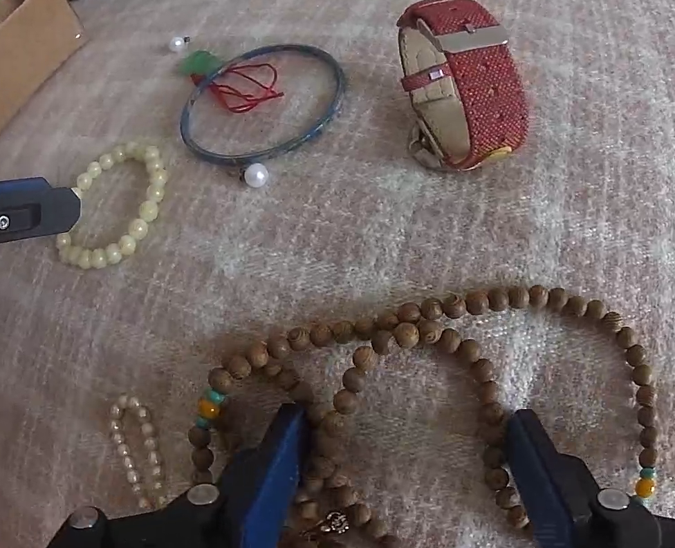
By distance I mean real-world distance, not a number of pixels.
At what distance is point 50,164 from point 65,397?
0.13 m

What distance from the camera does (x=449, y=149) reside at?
134 millimetres

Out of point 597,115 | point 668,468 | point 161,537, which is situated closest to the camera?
point 161,537

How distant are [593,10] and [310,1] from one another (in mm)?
155

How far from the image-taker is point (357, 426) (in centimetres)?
11.4

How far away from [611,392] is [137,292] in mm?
160

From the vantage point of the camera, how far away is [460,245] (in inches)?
5.02

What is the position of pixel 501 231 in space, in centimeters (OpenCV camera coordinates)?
(5.1, -1.4, 12.7)

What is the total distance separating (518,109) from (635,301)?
0.07 metres

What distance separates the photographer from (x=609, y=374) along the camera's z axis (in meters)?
0.10

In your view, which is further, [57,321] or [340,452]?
[57,321]

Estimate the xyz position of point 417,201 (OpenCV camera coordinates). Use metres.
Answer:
(0.026, -0.024, 0.136)

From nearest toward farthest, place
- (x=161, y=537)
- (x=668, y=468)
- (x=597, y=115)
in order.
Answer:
(x=161, y=537) → (x=668, y=468) → (x=597, y=115)

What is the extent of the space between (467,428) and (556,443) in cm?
2.7

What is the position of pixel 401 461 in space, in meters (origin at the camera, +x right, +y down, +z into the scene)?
(0.017, 0.051, 0.108)

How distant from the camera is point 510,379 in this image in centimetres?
11.0

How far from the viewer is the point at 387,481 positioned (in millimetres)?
107

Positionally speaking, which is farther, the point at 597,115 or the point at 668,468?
the point at 597,115

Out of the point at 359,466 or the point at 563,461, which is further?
the point at 359,466

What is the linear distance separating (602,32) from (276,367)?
21.7 cm

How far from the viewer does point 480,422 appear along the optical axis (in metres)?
0.11

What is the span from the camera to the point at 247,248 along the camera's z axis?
141mm

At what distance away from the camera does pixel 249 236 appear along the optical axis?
0.14 m
